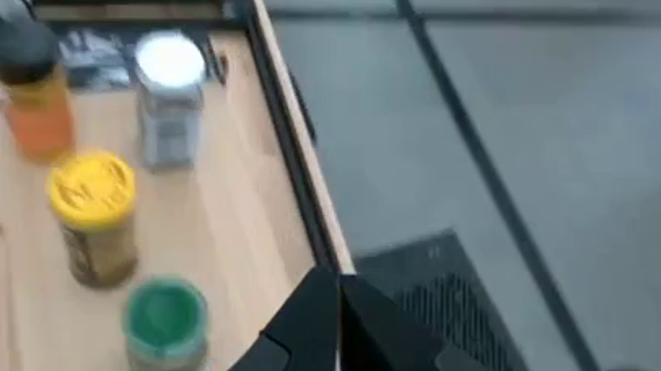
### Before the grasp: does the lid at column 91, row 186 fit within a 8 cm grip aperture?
Yes.

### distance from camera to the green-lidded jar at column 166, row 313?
About 27.6 cm.

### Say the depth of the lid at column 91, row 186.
About 30.1 cm.

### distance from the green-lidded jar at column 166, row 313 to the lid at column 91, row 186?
About 8.7 cm.

